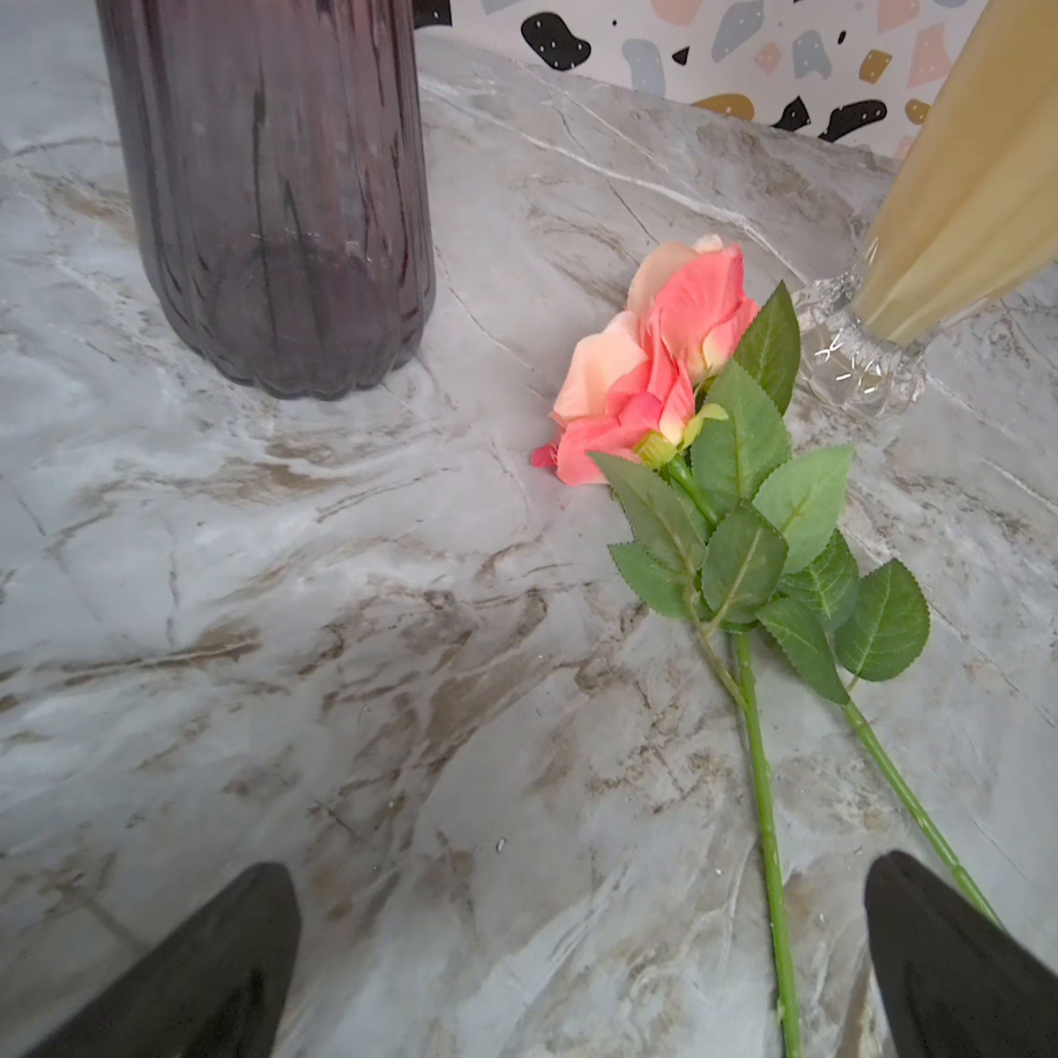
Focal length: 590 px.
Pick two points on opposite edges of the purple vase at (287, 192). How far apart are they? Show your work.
Physical size: about 9.4 cm
Opposite edges: (133, 206), (424, 181)
Size in the image = sqrt((424 - 133)^2 + (206 - 181)^2) = 292 px
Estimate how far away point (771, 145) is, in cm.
42.7
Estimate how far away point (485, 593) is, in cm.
22.2
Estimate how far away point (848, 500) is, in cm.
29.3
